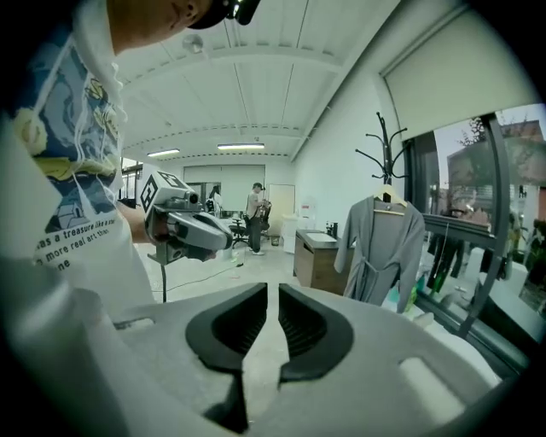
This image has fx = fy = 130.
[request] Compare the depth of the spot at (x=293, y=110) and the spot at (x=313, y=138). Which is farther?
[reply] The spot at (x=313, y=138)
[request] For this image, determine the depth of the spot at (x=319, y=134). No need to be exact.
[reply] About 2.2 m
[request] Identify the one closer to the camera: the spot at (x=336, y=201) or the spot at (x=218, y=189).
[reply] The spot at (x=336, y=201)
